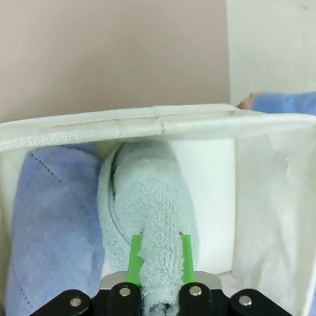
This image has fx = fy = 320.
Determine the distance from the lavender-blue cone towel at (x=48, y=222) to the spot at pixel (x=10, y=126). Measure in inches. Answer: Roughly 3.4 in in a straight line.
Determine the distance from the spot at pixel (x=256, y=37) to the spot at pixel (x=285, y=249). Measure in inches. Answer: Roughly 47.6 in in a straight line.
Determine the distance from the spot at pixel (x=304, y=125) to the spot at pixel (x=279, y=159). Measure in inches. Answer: Roughly 2.8 in in a straight line.
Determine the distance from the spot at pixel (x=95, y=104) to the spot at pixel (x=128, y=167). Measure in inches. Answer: Roughly 5.6 in in a straight line.
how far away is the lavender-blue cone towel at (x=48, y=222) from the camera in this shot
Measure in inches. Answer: About 9.2 in.
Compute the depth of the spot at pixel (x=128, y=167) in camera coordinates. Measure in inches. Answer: That's 7.2 in.
